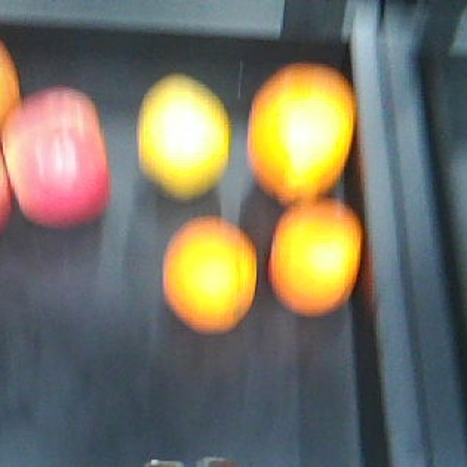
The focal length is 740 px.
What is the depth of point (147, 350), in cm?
60.6
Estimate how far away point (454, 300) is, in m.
0.584
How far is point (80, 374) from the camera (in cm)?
59.2
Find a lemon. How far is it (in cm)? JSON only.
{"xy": [183, 119], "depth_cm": 64.1}
